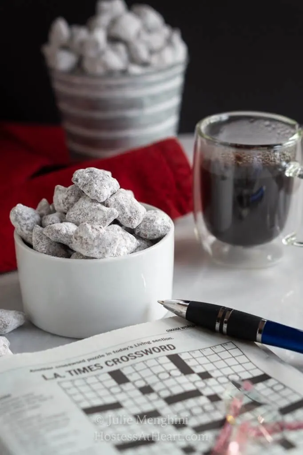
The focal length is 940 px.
From this vantage point, how far off is the powdered sugar coated cereal piece at pixel (91,213) (metres)? Answer in a sentence.
The picture puts the powdered sugar coated cereal piece at pixel (91,213) at a depth of 0.518 meters.
What's the depth to the black rubber pen grip (metres)? Answer in a sentence.
The z-distance from the camera to the black rubber pen grip is 0.503 meters.
Could you tell me how long the powdered sugar coated cereal piece at pixel (91,213) is in the real world (metres)? Answer in a sentence.
The overall length of the powdered sugar coated cereal piece at pixel (91,213) works out to 0.027 meters.
What's the span of the black rubber pen grip along its longest direction (metres)? Answer in a sentence.
End to end, the black rubber pen grip spans about 0.039 meters.
Estimate the actual length of the white ceramic bowl. Use metres. Answer in a sentence.
Lengthwise, the white ceramic bowl comes in at around 0.083 meters.
Is the galvanized metal bucket nearer to the camera than the white ceramic bowl, or the other way round? Answer in a sentence.
For the white ceramic bowl versus the galvanized metal bucket, closer to the camera is the white ceramic bowl.
Judging by the image, how wide do you think the black rubber pen grip is (metres)? Answer in a sentence.
The black rubber pen grip is roughly 0.014 meters across.
